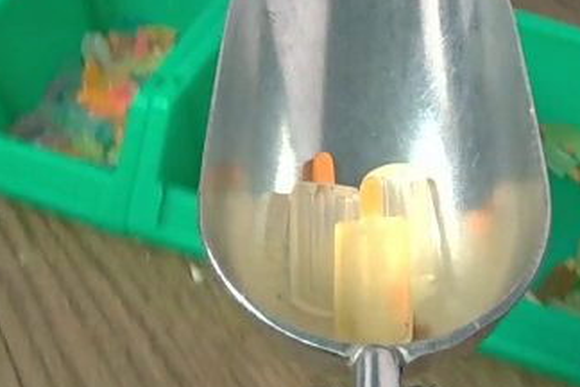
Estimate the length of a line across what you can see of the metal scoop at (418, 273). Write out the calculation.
Actual size ≈ 4.8 cm
Edge pixels: (219, 273), (536, 273)
Apparent size = 536 − 219 = 317 px
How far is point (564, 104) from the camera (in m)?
0.410
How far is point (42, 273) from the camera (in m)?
0.352
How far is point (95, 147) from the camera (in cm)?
38.7
